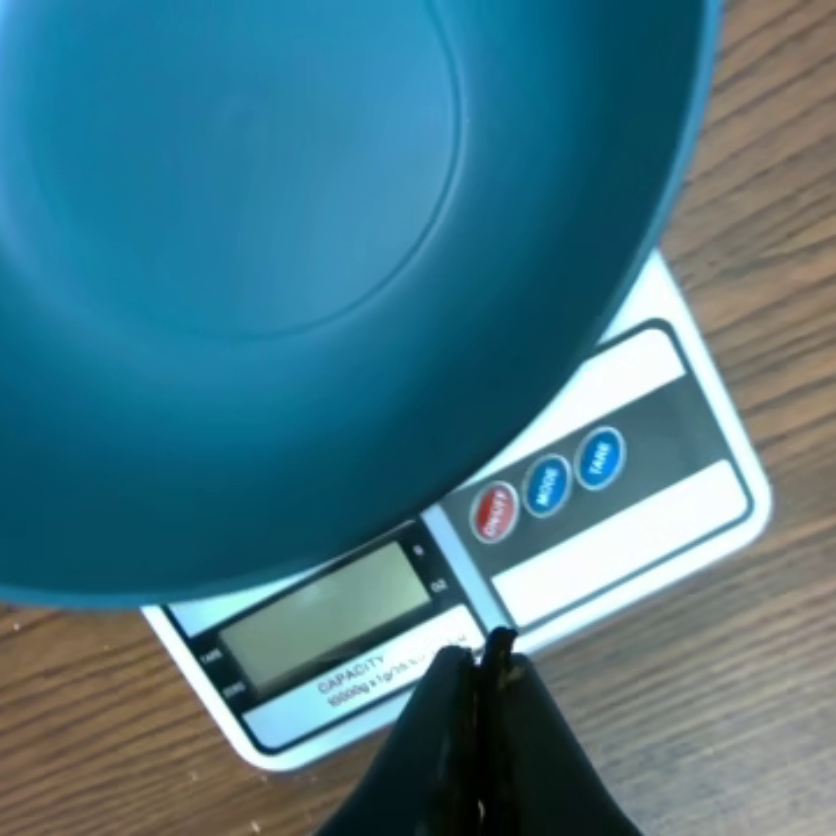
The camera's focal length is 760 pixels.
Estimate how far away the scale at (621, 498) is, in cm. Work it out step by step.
Real size ≈ 15.3 cm
Edge pixels: (223, 731), (722, 384)
Size in the image = √((722 - 223)² + (731 - 384)²) = 608 px
Distance from the camera = focal length × real size / size in the image = 760 × 15.3 / 608 = 19.1 cm
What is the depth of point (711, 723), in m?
0.21
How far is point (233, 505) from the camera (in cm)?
12.4
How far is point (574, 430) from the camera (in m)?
0.18
